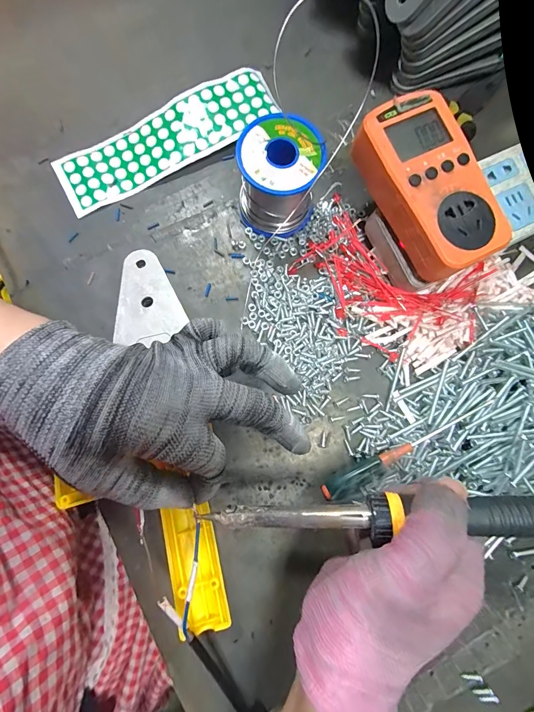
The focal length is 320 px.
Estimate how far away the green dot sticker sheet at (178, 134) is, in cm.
29.9
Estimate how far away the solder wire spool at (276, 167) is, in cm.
26.8
